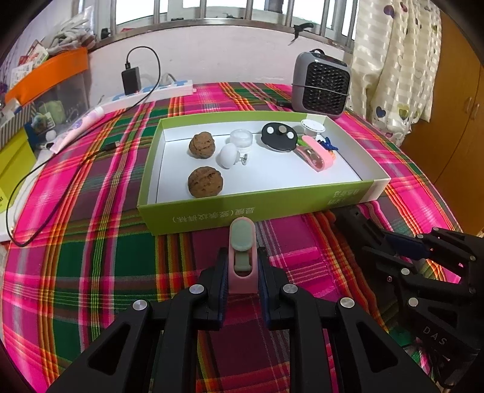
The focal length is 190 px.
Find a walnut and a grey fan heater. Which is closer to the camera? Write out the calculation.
Walnut: pixel (205, 182), depth ≈ 14.6 cm
Grey fan heater: pixel (321, 78), depth ≈ 25.2 cm
Comparison: 14.6 < 25.2
Answer: walnut
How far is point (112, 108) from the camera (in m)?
0.313
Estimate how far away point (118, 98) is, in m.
0.320
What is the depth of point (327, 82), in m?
0.256
